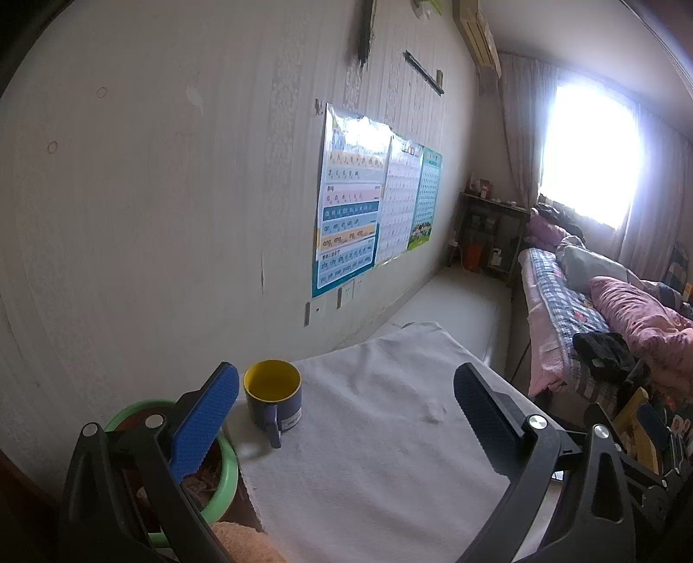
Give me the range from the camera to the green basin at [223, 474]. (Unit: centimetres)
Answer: 24
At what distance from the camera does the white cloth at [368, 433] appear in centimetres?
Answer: 37
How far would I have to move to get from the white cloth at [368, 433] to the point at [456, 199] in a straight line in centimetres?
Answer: 218
